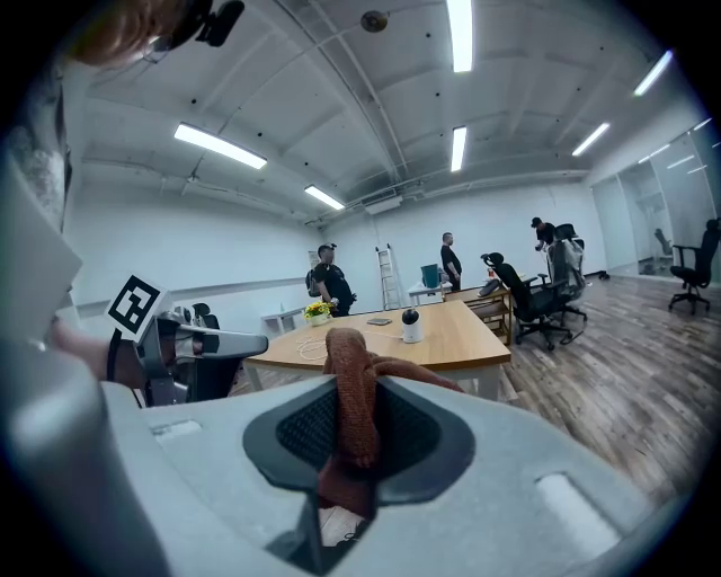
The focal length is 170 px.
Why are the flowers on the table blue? They aren't blue, they're yellow.
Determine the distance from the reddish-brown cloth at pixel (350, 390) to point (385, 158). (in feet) 13.1
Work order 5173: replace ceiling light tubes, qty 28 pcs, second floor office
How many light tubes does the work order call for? 28 pcs
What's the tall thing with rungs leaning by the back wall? It's a ladder.
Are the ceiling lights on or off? The ceiling lights are on.
